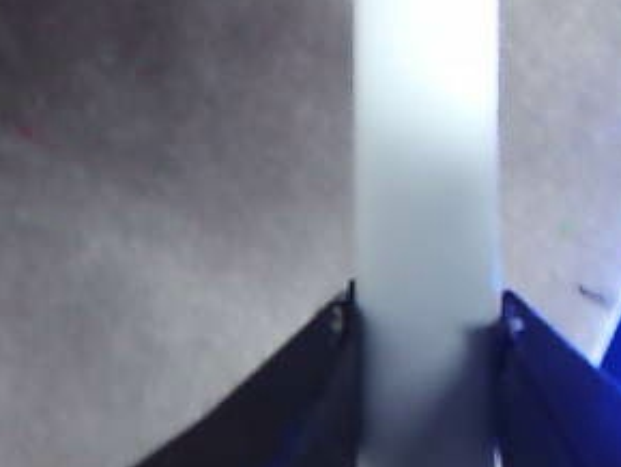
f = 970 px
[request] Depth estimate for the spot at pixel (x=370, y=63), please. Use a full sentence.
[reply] In this image, the depth of the spot at pixel (x=370, y=63) is roughly 11.3cm.
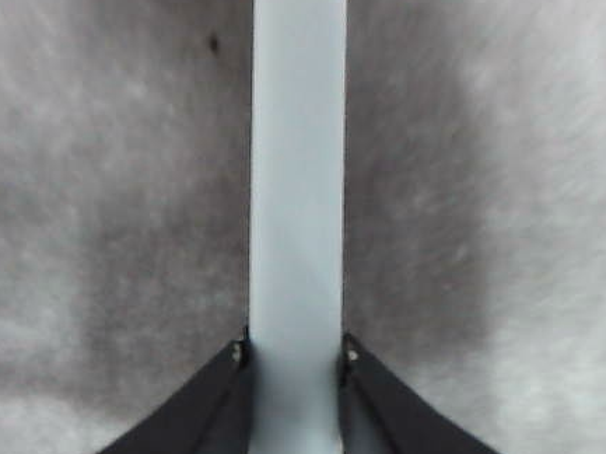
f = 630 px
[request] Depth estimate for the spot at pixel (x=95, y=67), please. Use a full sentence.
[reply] In this image, the depth of the spot at pixel (x=95, y=67) is roughly 15.0cm.
